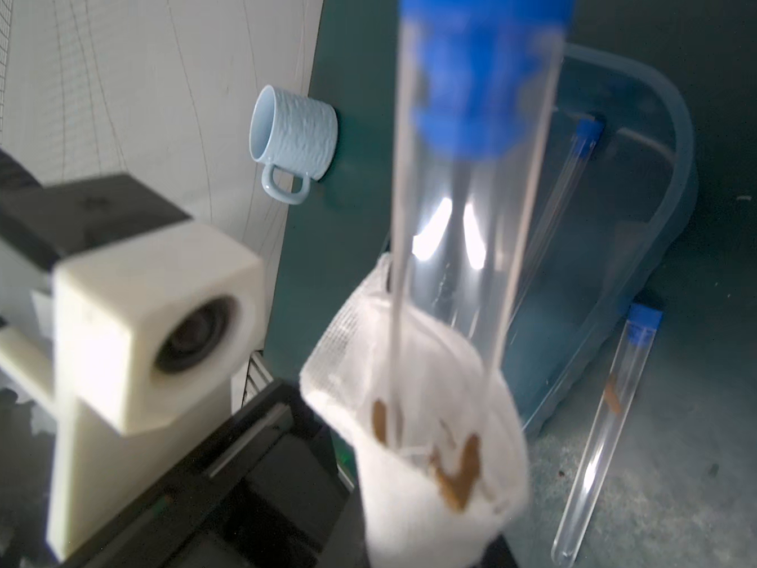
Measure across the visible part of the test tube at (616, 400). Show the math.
True span ≈ 16.0 cm
Endpoints: (561, 566), (647, 307)
Apparent span = √((647 − 561)² + (566 − 307)²) = 273 px
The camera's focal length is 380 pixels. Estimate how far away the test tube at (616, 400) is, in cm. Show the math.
Depth = focal length × true span ÷ apparent span = 380 × 16.0 ÷ 273 = 22.3 cm
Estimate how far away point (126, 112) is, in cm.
48.8
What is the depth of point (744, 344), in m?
0.185
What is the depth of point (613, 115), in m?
0.229
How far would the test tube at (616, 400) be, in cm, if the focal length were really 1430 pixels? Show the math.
Depth = focal length × true span ÷ apparent span = 1430 × 16.0 ÷ 273 = 83.8 cm
